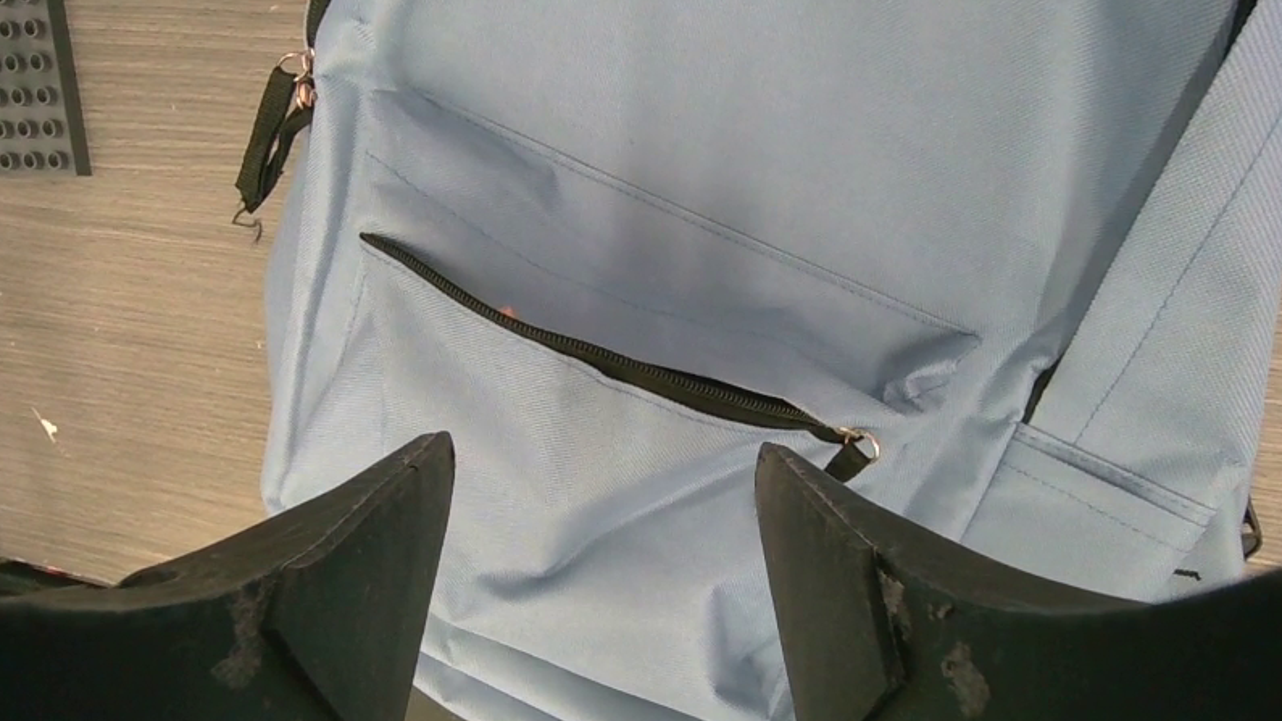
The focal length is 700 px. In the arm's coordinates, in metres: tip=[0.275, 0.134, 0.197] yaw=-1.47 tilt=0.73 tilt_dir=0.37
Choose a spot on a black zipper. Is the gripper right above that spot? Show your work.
Black zipper: pixel (702, 394)
Where the gripper would land: (654, 392)
Error right in the image ≈ 0.014 m
Error up in the image ≈ 0.001 m
Image right, in the arm's axes = (cos(yaw), sin(yaw)) = (cos(-1.47), sin(-1.47)) = (0.101, -0.995)
Image up, in the arm's axes = (-sin(yaw), cos(yaw)) = (0.995, 0.101)
Move = error right · image right + error up · image up = 0.014 · (0.101, -0.995) + 0.001 · (0.995, 0.101) = (0.002, -0.014) m
Target = tip + move = (0.275, 0.134) + (0.002, -0.014) = (0.277, 0.120) m
Distance to move = √(0.002² + (-0.014)²) = 0.014 m
Lined up (within 0.02 m)? 0.014 < 0.02, so yes
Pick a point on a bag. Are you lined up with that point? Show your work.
Bag: pixel (839, 225)
Where the gripper would land: (654, 392)
Error right in the image ≈ 0.054 m
Error up in the image ≈ 0.052 m
Image right, in the arm's axes = (cos(yaw), sin(yaw)) = (cos(-1.47), sin(-1.47)) = (0.101, -0.995)
Image up, in the arm's axes = (-sin(yaw), cos(yaw)) = (0.995, 0.101)
Move = error right · image right + error up · image up = 0.054 · (0.101, -0.995) + 0.052 · (0.995, 0.101) = (0.057, -0.048) m
Target = tip + move = (0.275, 0.134) + (0.057, -0.048) = (0.332, 0.086) m
Distance to move = √(0.057² + (-0.048)²) = 0.075 m
Lined up (within 0.02 m)? 0.075 ≥ 0.02, so no
